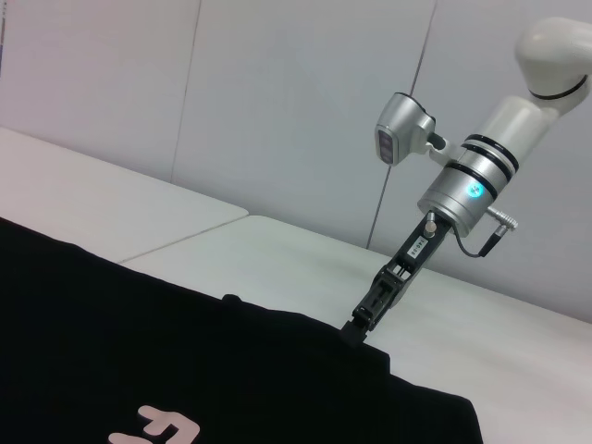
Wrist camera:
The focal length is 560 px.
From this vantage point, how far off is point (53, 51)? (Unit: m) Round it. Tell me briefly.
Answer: Somewhere near 0.95 m.
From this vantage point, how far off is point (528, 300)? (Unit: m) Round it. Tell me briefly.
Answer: Somewhere near 0.79 m.
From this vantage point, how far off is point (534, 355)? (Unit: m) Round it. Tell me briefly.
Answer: Somewhere near 0.61 m.
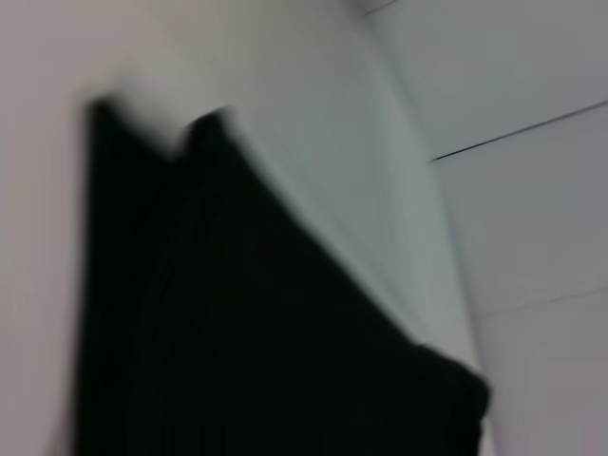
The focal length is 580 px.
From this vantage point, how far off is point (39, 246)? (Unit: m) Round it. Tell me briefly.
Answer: Somewhere near 0.21 m.
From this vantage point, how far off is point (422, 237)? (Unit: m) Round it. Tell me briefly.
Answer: Somewhere near 0.85 m.
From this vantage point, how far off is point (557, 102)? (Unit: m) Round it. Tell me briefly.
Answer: Somewhere near 1.10 m.
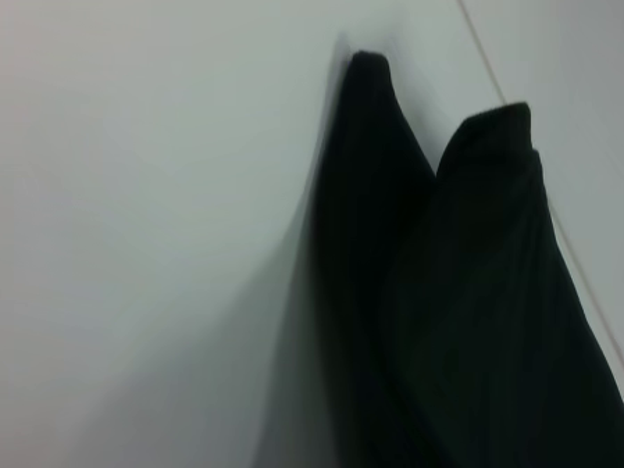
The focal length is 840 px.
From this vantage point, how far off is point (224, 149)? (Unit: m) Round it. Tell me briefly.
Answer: Somewhere near 0.21 m.
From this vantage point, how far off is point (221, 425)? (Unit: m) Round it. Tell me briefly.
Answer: Somewhere near 0.20 m.
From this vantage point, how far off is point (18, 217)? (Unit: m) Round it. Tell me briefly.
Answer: Somewhere near 0.16 m.
